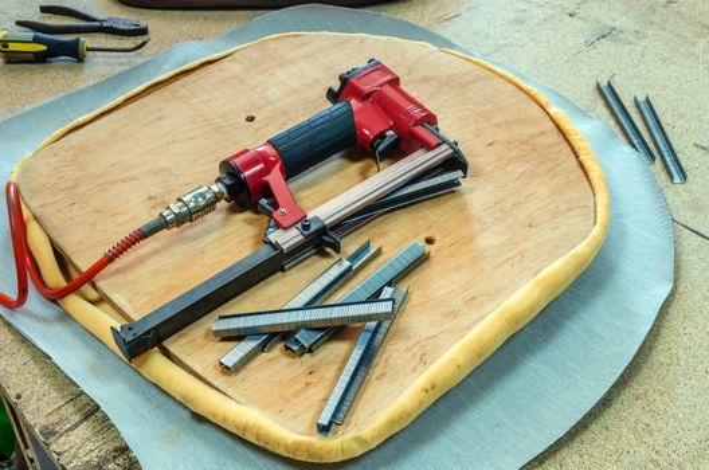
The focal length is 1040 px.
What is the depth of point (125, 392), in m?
0.694
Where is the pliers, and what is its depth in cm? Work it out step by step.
Position in the image: (85, 27)
Endpoints: (15, 22), (147, 28)
Span in pixels = √((147 − 15)² + (28 − 22)²) = 132 px
Actual span ≈ 13.0 cm
Distance from the camera = focal length × actual span / span in pixels = 1040 × 13.0 / 132 = 102.4 cm
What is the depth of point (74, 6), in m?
1.064
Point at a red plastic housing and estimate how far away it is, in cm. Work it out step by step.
Position in the image: (367, 124)
Endpoints: (243, 188), (412, 97)
Span in pixels = √((412 − 243)² + (188 − 97)²) = 192 px
Actual span ≈ 14.8 cm
Distance from the camera = focal length × actual span / span in pixels = 1040 × 14.8 / 192 = 80.2 cm
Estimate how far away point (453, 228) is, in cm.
76.3
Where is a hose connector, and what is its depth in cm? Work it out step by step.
Position in the image: (194, 204)
Endpoints: (164, 220), (224, 188)
Span in pixels = √((224 − 164)² + (220 − 188)²) = 68 px
Actual span ≈ 4.9 cm
Distance from the camera = focal length × actual span / span in pixels = 1040 × 4.9 / 68 = 74.9 cm
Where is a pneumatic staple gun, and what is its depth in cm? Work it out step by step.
Position in the image: (317, 228)
Endpoints: (113, 331), (424, 108)
Span in pixels = √((424 − 113)² + (331 − 108)²) = 383 px
Actual span ≈ 28.2 cm
Distance from the camera = focal length × actual span / span in pixels = 1040 × 28.2 / 383 = 76.6 cm
